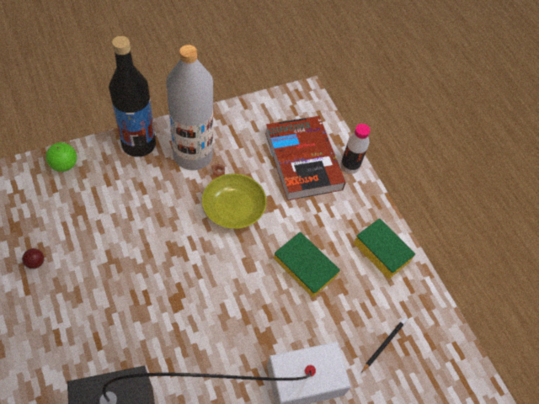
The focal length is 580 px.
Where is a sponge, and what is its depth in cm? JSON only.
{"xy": [384, 248], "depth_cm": 117.0}
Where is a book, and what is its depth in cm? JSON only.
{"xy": [304, 157], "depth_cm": 127.7}
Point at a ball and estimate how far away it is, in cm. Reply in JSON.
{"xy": [33, 258], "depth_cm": 109.5}
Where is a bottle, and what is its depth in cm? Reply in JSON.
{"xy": [355, 149], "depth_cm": 122.8}
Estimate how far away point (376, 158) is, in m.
2.526
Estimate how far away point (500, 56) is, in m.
2.927
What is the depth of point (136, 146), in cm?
124.5
